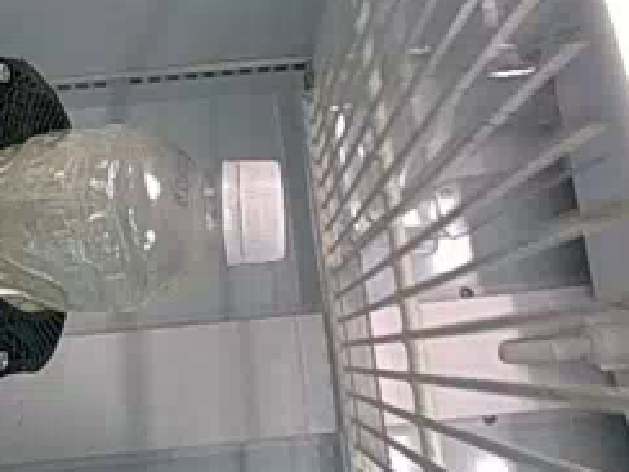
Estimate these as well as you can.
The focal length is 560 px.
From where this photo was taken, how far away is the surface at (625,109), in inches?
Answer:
3.7 in
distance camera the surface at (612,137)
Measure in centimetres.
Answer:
9.7 cm
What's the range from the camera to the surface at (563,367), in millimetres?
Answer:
421 mm
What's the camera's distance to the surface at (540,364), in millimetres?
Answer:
414 mm
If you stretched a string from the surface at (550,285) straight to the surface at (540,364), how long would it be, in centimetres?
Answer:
6.3 cm
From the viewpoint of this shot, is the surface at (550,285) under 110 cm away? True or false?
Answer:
true
